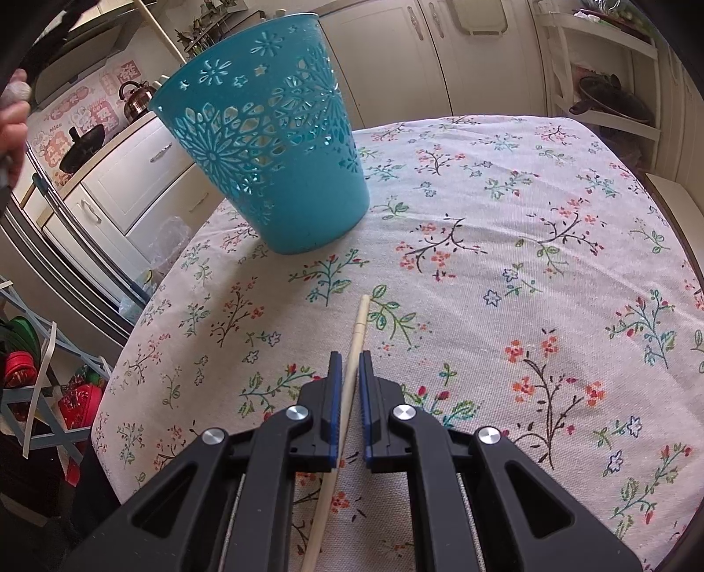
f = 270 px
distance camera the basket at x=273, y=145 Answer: About 13.3 centimetres from the camera.
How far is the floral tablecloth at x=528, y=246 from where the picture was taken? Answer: Its depth is about 13.4 centimetres.
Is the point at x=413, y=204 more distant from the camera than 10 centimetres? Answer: yes
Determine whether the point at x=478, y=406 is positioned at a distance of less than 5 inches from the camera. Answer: yes
